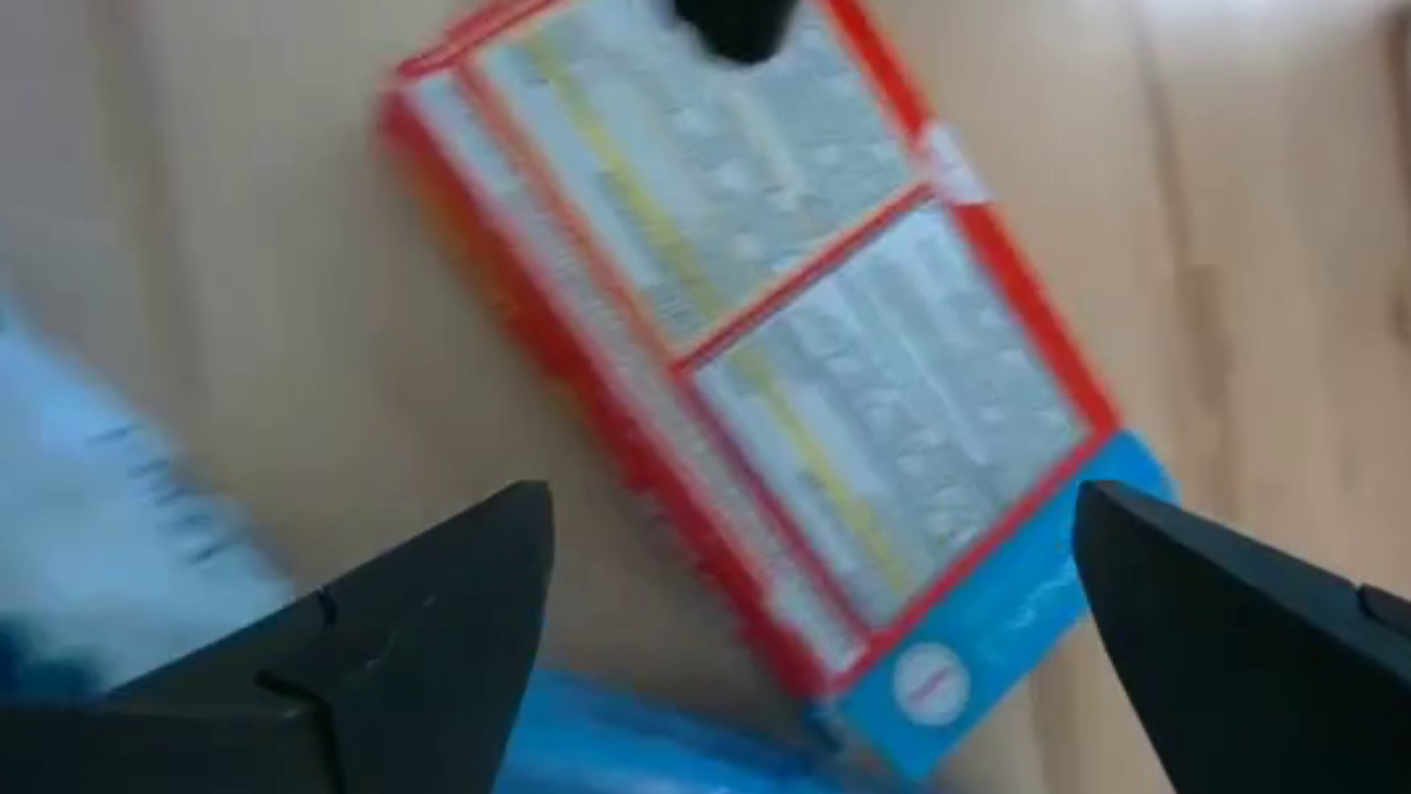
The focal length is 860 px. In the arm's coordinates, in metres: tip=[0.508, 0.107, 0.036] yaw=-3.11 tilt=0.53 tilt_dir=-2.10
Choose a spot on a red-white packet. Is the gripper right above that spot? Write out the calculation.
Red-white packet: at (760, 362)
Where the gripper would land: (794, 521)
Gap right in the image ≈ -0.005 m
Gap up in the image ≈ 0.023 m
Image right, in the arm's axes = (cos(yaw), sin(yaw)) = (cos(-3.11), sin(-3.11)) = (-1.000, -0.032)
Image up, in the arm's axes = (-sin(yaw), cos(yaw)) = (0.032, -1.000)
Move = gap right × image right + gap up × image up = -0.005 × (-1.000, -0.032) + 0.023 × (0.032, -1.000) = (0.006, -0.023) m
Target = tip + move = (0.508, 0.107) + (0.006, -0.023) = (0.514, 0.084) m
Distance to move = √(0.006² + (-0.023)²) = 0.024 m
Lined up (within 0.02 m)? 0.024 ≥ 0.02, so no
